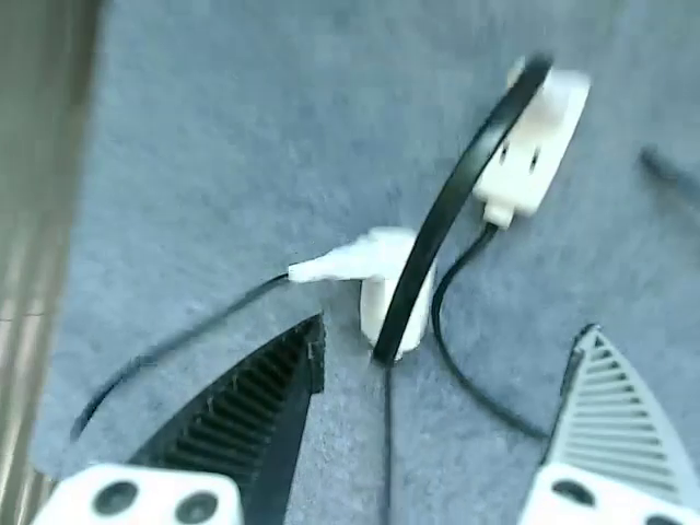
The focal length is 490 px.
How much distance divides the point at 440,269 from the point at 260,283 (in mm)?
98

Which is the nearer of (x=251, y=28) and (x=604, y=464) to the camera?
(x=604, y=464)

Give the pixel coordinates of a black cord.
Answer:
(447,209)

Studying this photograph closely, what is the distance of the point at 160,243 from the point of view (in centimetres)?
29.0

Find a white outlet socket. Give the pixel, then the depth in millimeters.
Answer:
(536, 138), 194 millimeters

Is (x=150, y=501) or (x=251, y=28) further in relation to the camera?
(x=251, y=28)

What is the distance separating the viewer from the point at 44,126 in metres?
0.318

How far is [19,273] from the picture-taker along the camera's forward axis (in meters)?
0.330

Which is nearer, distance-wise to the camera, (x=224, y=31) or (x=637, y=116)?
(x=637, y=116)

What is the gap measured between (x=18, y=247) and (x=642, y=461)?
0.368m

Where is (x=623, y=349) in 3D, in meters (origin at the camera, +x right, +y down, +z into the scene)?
(0.115, 0.035, 0.208)

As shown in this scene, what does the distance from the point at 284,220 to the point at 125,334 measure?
0.127 metres

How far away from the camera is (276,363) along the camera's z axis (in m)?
0.111

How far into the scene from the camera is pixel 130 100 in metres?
0.291

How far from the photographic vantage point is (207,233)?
278mm

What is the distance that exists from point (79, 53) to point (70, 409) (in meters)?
0.224

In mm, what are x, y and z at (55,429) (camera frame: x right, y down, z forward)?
(-191, 106, 322)

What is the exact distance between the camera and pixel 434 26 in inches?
8.89

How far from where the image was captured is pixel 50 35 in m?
0.313

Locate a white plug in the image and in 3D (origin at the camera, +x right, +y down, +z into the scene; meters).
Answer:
(372,268), at (0.010, 0.001, 0.212)
